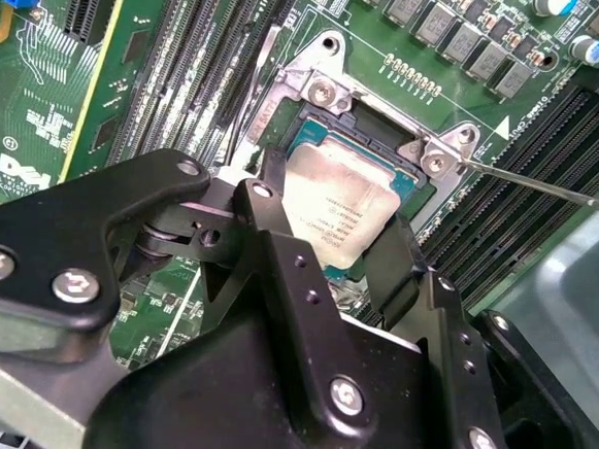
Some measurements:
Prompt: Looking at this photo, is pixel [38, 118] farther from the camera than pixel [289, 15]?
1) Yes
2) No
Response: 1

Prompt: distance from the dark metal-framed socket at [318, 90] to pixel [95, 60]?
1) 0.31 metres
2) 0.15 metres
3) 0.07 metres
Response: 3

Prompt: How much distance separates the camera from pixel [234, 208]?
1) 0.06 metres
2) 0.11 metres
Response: 2

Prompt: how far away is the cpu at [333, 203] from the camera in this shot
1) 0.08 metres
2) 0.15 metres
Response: 2

